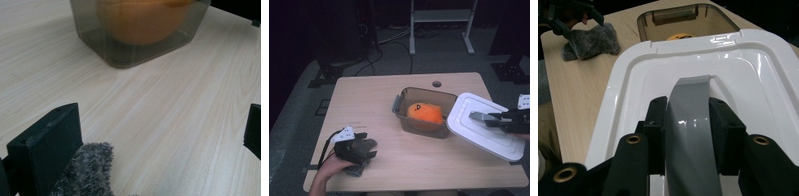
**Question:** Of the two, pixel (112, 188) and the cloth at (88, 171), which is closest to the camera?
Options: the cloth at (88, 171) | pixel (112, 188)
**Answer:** the cloth at (88, 171)

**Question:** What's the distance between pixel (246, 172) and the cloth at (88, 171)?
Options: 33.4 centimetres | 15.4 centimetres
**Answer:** 15.4 centimetres

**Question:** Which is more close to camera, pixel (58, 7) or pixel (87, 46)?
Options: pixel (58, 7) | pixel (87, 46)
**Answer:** pixel (87, 46)

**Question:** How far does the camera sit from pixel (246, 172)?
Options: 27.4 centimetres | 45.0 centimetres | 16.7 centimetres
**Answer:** 16.7 centimetres

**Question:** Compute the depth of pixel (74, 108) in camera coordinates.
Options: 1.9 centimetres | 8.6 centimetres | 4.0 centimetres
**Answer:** 8.6 centimetres

